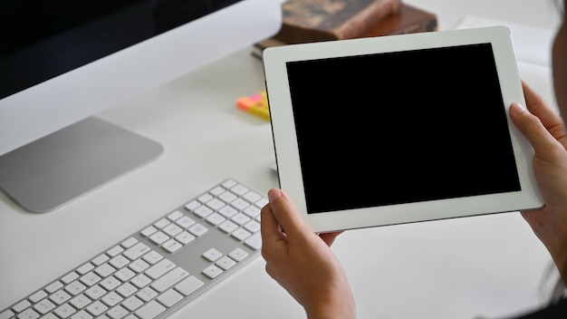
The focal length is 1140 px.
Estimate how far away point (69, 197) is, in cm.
121.7
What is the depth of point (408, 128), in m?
1.086
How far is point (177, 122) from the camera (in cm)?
136.3
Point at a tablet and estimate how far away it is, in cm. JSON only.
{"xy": [398, 127], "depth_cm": 108.6}
